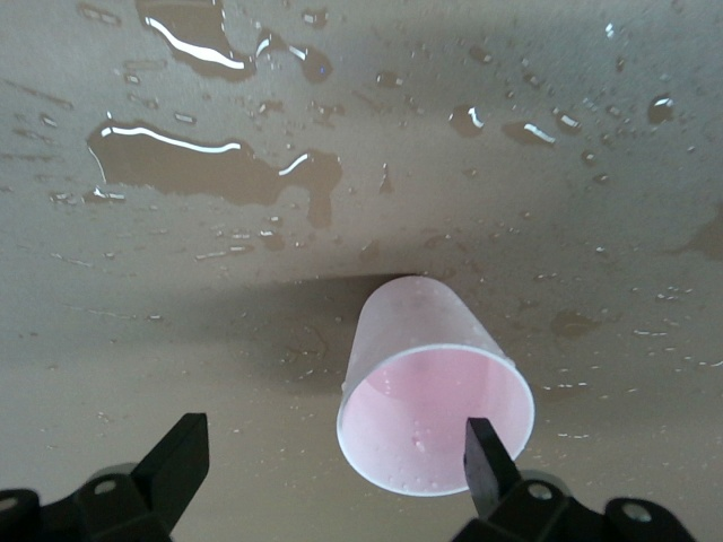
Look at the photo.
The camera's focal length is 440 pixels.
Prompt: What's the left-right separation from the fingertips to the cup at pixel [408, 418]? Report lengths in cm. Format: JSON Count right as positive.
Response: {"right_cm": 3.2}

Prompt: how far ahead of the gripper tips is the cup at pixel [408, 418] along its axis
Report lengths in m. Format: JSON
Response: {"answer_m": 0.052}

